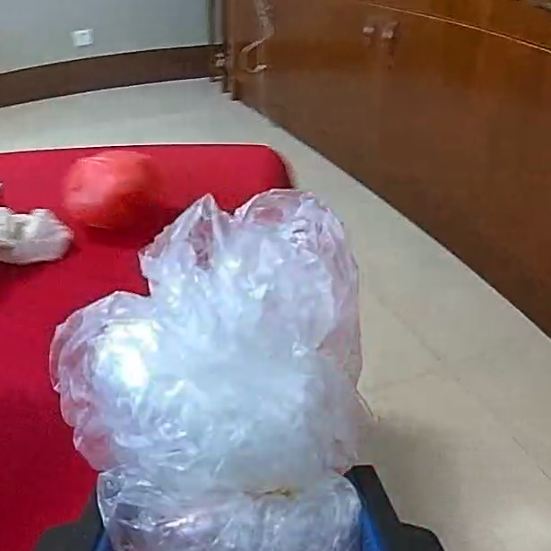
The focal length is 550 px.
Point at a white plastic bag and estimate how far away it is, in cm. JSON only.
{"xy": [211, 401], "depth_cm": 9.4}
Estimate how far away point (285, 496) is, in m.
0.09
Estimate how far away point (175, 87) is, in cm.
261.2
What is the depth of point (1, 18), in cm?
220.1
